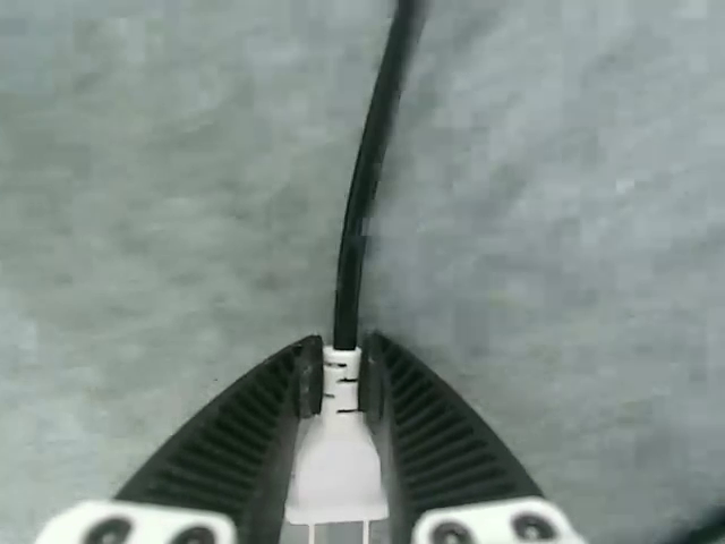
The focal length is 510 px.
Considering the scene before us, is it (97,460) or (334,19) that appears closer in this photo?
(334,19)

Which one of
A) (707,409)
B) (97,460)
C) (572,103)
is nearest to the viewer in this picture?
(572,103)

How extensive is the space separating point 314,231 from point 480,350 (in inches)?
1.88

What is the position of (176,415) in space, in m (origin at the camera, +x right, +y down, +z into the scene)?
(-0.051, 0.042, 0.145)

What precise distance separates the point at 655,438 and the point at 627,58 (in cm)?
8.9

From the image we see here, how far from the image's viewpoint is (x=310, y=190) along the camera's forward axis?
11.3 centimetres

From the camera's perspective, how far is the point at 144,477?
83mm

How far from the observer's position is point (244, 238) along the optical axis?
0.12 meters

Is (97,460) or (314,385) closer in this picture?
(314,385)

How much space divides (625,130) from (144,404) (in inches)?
5.37

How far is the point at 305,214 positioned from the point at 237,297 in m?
0.03

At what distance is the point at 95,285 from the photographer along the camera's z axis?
0.14 m

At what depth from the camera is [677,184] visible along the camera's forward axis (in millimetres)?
102

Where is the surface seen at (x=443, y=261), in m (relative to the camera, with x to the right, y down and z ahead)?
(0.019, -0.001, 0.114)

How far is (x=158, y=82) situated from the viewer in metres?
0.11

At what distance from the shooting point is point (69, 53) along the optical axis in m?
0.11

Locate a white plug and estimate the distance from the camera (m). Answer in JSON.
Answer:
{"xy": [337, 464], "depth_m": 0.121}

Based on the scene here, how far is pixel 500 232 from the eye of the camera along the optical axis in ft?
0.36
